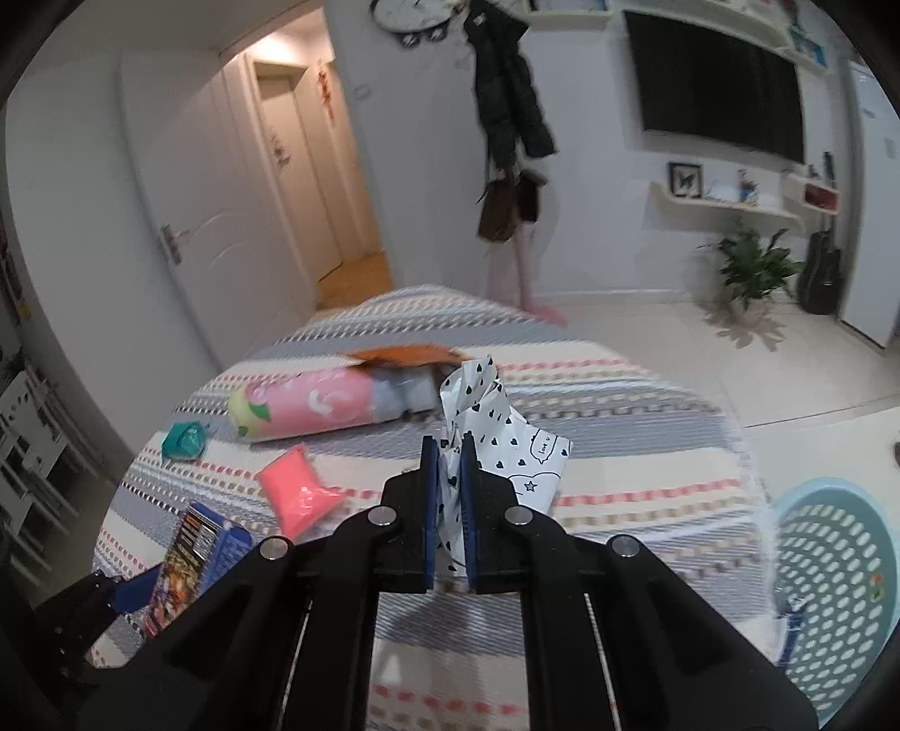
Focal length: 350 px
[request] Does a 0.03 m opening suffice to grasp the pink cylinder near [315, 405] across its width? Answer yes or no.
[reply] No.
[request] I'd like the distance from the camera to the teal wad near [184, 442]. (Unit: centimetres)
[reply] ~25.6 cm.
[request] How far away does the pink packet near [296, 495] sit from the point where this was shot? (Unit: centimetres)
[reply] ~19.7 cm.
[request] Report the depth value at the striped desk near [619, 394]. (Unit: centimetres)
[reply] ~24.0 cm.
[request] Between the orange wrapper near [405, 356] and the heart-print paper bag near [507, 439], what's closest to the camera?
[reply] The heart-print paper bag.
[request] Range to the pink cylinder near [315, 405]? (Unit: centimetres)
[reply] ~23.6 cm.
